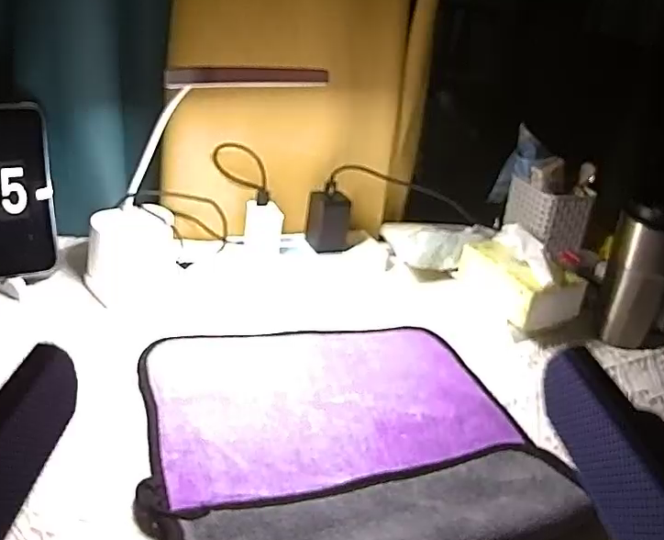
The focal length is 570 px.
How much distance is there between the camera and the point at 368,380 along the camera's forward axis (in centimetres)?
50.8

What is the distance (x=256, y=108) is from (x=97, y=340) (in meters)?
0.311

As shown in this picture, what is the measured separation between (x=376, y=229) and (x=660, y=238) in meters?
0.377

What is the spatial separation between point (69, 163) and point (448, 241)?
0.460m

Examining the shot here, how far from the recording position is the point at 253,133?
0.631 m

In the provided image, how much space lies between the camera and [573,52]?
76.3cm

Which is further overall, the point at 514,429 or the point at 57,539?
the point at 514,429

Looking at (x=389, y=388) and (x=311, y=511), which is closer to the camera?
(x=311, y=511)

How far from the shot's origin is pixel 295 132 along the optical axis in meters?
0.642

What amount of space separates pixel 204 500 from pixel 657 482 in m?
0.335

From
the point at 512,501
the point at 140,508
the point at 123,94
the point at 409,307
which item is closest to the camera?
the point at 140,508

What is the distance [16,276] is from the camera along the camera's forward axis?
0.517 metres

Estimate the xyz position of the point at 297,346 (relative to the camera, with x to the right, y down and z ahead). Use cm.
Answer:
(-3.3, 7.4, 53.9)

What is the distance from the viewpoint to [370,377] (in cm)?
51.2

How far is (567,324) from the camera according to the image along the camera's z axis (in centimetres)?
64.5

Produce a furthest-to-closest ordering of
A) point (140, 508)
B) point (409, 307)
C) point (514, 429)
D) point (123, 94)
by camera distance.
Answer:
point (409, 307)
point (123, 94)
point (514, 429)
point (140, 508)

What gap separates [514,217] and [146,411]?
58.4 centimetres

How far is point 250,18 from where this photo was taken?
1.819ft

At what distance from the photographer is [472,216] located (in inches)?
32.91

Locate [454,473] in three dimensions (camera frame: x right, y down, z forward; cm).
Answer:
(9.4, 15.8, 40.8)

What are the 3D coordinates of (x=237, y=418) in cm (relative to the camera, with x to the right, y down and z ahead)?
(-7.5, 12.0, 43.7)

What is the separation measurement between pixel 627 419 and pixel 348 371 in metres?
0.434

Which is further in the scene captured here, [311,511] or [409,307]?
[409,307]
